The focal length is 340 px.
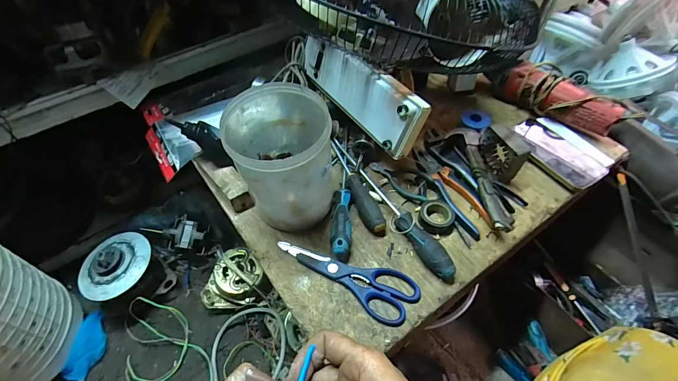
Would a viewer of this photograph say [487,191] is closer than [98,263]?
Yes

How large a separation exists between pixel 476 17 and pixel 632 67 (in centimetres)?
38.1

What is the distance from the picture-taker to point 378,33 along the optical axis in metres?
0.53

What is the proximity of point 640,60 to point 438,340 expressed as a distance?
72.1 centimetres

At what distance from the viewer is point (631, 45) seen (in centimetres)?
73.2

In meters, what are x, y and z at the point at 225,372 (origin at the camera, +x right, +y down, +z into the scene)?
(-0.228, 0.365, 0.673)

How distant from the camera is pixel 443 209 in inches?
21.52

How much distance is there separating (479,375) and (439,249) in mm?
394

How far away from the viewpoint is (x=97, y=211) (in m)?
0.82

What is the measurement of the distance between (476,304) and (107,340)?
0.80 metres

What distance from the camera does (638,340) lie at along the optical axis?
37.2cm

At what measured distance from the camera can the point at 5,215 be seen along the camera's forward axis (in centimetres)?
66.4

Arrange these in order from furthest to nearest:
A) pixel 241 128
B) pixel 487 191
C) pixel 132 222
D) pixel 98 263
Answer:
pixel 132 222, pixel 98 263, pixel 487 191, pixel 241 128

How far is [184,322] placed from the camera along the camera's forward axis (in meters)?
0.72

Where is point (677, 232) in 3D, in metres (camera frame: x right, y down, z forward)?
(0.607, 0.075, 0.625)

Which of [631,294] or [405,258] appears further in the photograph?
[631,294]

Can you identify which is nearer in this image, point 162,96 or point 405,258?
point 405,258

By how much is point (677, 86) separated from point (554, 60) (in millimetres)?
246

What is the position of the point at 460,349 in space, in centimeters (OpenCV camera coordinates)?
(25.8, 33.9, 72.6)

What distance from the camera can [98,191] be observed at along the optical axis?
0.81 meters

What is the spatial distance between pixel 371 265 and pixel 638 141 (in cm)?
53.7

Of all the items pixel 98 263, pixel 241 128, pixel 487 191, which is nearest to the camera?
pixel 241 128

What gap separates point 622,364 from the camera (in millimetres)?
362
